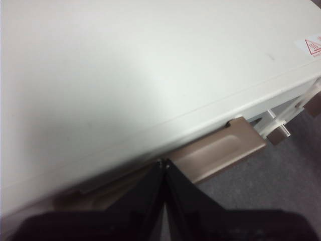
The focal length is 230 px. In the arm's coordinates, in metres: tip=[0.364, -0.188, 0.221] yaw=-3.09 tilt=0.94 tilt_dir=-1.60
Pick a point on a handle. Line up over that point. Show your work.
Handle: pixel (221, 151)
Where the gripper would land: (165, 178)
Offset right in the picture ≈ 0.039 m
Offset up in the picture ≈ 0.023 m
Picture right, in the arm's axes = (cos(yaw), sin(yaw)) = (cos(-3.09), sin(-3.09)) = (-0.999, -0.052)
Picture up, in the arm's axes = (-sin(yaw), cos(yaw)) = (0.052, -0.999)
Move = offset right * picture right + offset up * picture up = 0.039 * (-0.999, -0.052) + 0.023 * (0.052, -0.999) = (-0.038, -0.025) m
New position = tip + move = (0.364, -0.188) + (-0.038, -0.025) = (0.326, -0.213) m
Length of the move = sqrt((-0.038)^2 + (-0.025)^2) = 0.045 m
Lined up before moving (within 0.02 m)? 0.045 >= 0.02, so no
